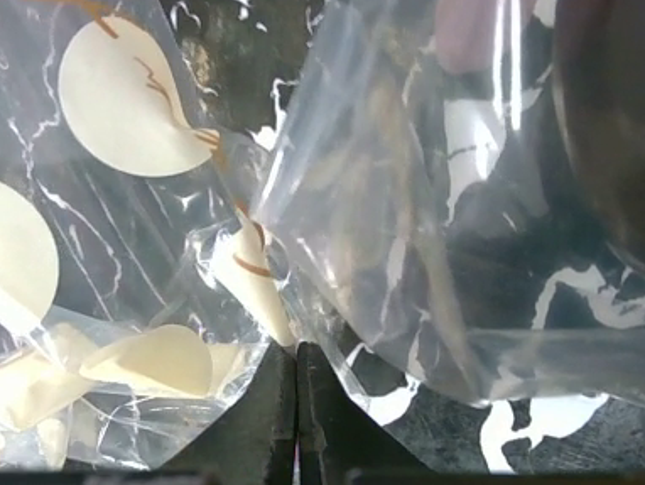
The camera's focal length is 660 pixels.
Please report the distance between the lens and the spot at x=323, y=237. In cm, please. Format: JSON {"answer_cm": 14.2}
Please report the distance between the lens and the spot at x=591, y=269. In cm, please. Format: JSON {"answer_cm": 13.3}
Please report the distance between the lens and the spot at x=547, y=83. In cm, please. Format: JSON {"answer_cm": 12.0}
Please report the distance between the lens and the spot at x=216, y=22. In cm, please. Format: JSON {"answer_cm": 15.5}
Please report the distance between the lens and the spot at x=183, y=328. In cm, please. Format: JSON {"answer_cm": 14.3}
